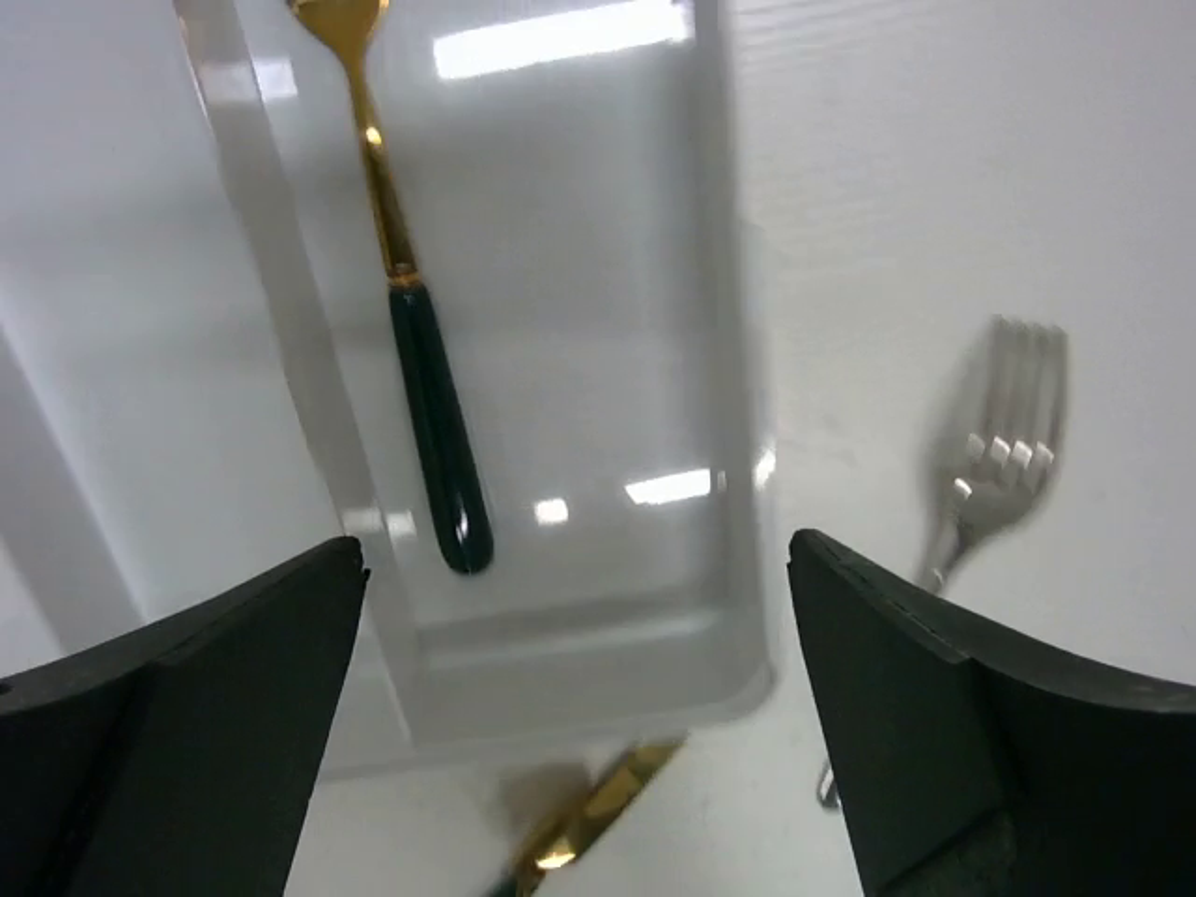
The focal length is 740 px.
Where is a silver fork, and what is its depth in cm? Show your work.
Pixel: (995, 475)
Edge pixels: (954, 573), (1052, 328)
Apparent size = √((1052 - 954)² + (573 - 328)²) = 264 px
Actual size ≈ 8.2 cm
Depth = focal length · actual size / apparent size = 740 · 8.2 / 264 = 23.0 cm
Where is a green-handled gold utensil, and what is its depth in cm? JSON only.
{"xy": [434, 415], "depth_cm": 18.7}
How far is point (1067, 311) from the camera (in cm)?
20.3
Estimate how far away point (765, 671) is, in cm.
25.2
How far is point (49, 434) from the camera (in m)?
0.19
